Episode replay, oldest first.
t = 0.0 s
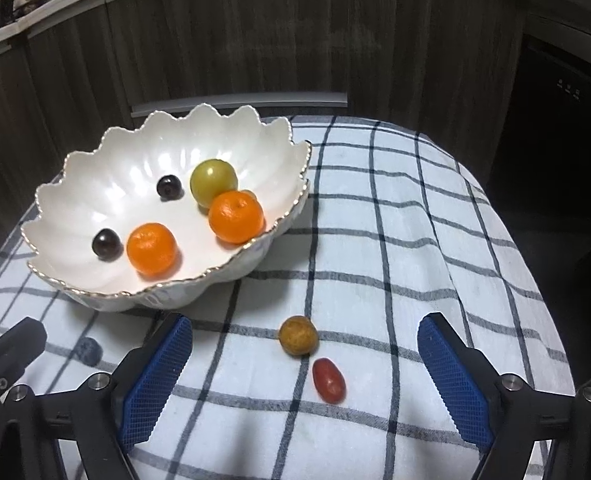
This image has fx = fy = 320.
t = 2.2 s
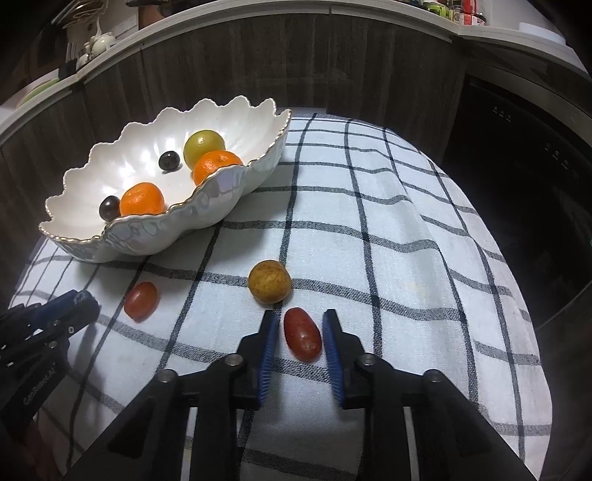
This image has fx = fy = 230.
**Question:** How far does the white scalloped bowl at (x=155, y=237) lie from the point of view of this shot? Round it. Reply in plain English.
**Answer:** The camera is 12 cm from the white scalloped bowl at (x=155, y=237).

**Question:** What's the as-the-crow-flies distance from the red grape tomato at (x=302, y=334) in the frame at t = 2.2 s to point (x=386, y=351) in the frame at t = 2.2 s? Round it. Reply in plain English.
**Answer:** Just about 5 cm.

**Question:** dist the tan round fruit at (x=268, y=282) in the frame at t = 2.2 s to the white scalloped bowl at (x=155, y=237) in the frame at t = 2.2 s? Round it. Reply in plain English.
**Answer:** roughly 8 cm

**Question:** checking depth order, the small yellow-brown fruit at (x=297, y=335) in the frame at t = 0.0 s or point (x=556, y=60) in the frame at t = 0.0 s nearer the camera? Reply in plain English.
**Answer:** The small yellow-brown fruit at (x=297, y=335) in the frame at t = 0.0 s.

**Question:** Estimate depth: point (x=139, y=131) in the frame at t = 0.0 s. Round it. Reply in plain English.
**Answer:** Looks like 35 cm.

